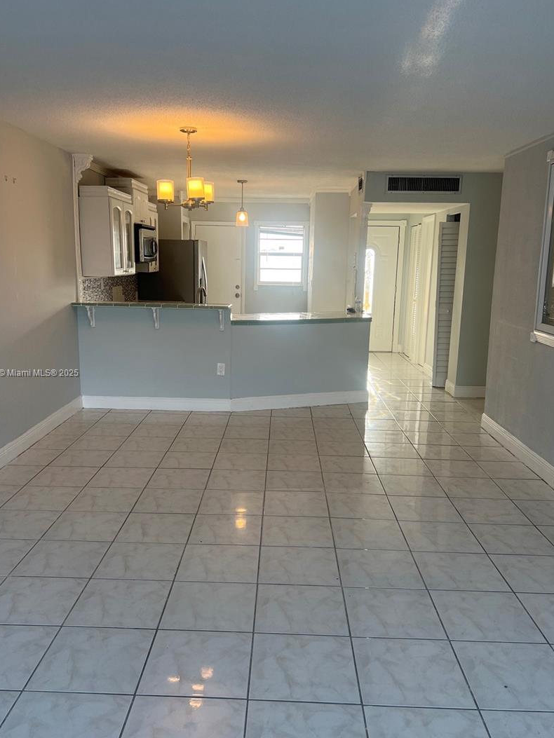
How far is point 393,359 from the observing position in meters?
8.07

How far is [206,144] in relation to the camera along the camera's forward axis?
434cm

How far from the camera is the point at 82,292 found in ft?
17.1

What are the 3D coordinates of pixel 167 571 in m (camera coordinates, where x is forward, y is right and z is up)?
(2.54, -0.50, -0.93)

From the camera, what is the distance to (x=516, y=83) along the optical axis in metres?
2.75

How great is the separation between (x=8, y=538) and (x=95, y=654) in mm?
1089

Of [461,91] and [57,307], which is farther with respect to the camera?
[57,307]

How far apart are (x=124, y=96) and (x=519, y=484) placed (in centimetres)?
336

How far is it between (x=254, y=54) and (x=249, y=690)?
8.18 feet

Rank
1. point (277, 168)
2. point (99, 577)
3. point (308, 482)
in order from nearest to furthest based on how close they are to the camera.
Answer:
point (99, 577), point (308, 482), point (277, 168)

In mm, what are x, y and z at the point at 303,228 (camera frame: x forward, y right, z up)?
(8700, 418, 2188)

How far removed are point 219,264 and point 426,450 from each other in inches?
213

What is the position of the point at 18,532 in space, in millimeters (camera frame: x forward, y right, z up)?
(2867, -1342, -849)

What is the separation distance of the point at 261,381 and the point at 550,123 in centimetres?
305

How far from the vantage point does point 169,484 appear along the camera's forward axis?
3.51 m

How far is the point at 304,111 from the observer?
3.31m

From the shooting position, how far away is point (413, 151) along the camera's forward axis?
175 inches

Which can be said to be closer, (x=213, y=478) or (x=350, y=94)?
(x=350, y=94)

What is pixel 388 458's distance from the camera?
409cm

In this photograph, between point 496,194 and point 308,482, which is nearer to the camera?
point 308,482

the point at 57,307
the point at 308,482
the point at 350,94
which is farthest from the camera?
the point at 57,307

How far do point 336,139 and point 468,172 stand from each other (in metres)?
2.03

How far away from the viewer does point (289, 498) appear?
3.35 meters
